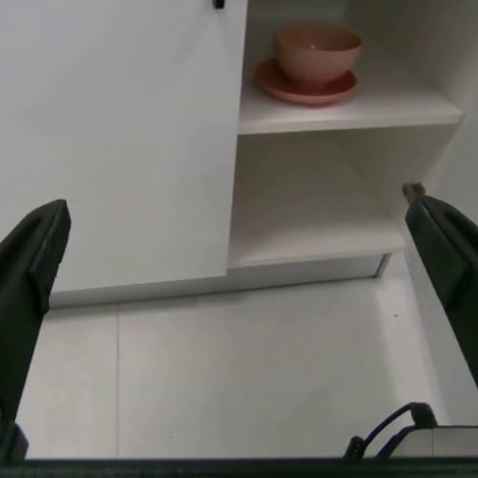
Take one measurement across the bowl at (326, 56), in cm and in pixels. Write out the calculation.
Actual size ≈ 12.4 cm
Opposite edges: (276, 56), (356, 56)
Size in the image = 356 − 276 = 80 px
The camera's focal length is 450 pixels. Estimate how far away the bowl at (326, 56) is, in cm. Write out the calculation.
Depth = focal length × actual size / size in the image = 450 × 12.4 / 80 = 69.8 cm
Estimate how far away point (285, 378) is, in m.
0.787
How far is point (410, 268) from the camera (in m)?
0.944
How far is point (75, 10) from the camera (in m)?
0.496
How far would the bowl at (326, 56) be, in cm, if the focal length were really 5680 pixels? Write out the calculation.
Depth = focal length × actual size / size in the image = 5680 × 12.4 / 80 = 880.4 cm
